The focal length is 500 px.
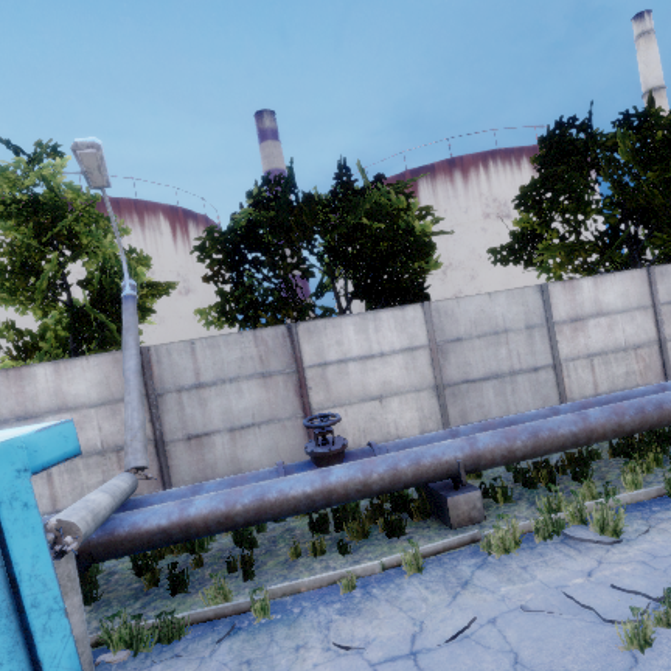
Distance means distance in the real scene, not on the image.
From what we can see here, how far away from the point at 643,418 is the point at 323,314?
1124 cm

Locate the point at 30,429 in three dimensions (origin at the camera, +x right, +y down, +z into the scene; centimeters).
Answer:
(-139, 44, 234)

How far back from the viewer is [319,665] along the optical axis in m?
4.70

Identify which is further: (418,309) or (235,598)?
(418,309)

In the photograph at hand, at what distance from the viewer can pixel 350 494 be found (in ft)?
23.6

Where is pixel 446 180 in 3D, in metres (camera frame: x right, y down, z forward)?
(17.97, -24.55, 79.89)

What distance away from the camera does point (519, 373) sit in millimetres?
11000

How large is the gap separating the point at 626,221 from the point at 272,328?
39.2 feet

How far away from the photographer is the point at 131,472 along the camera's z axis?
8171 millimetres

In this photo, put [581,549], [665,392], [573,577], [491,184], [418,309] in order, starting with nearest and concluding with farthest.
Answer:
[573,577] → [581,549] → [665,392] → [418,309] → [491,184]

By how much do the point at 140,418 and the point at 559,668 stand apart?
23.6 ft

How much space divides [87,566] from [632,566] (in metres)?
6.95

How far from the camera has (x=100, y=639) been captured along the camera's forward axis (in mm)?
5931

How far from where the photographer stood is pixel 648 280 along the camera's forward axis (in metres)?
11.7

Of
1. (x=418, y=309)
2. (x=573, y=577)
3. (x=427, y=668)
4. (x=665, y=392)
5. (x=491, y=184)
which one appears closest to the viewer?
(x=427, y=668)

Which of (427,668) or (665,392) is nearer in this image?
(427,668)

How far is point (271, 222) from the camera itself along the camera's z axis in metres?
16.3

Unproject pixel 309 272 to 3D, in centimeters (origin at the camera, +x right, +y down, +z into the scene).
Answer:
(-69, -177, 1439)

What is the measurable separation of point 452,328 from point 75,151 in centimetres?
791

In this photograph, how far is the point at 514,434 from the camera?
7.74 m

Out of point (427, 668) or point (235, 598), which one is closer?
point (427, 668)

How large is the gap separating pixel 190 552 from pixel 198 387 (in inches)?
120

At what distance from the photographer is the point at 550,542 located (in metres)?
6.34
